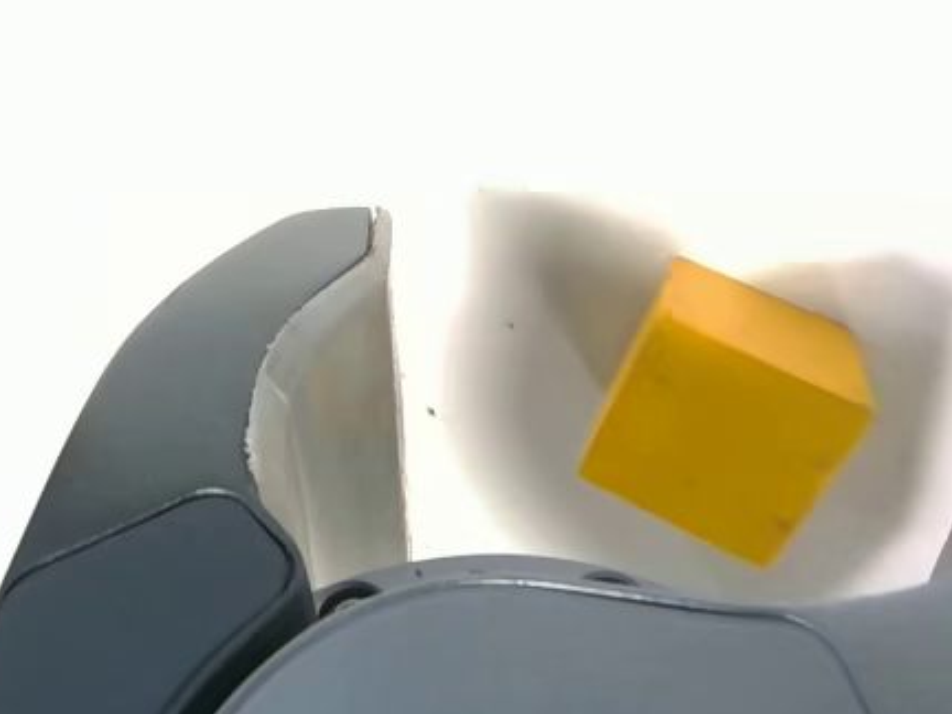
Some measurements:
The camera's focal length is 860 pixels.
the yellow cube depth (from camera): 15 cm
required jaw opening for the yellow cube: 4 cm
